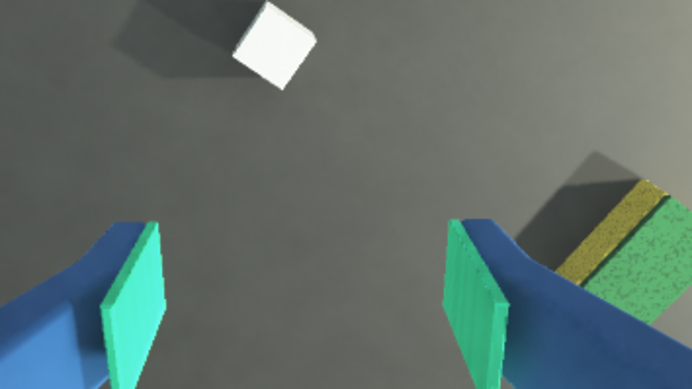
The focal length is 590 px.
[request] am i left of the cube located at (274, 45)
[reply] No
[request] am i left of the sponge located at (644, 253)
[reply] Yes
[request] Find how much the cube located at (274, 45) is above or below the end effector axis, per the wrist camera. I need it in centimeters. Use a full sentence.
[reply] In the eye-in-hand camera, the up/down gap between the gripper's aim and the cube located at (274, 45) is 0.7 cm up.
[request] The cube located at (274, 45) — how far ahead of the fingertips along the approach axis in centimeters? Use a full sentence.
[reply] The forward offset of the cube located at (274, 45) from the gripper's fingertips along the approach axis is 28.0 cm.
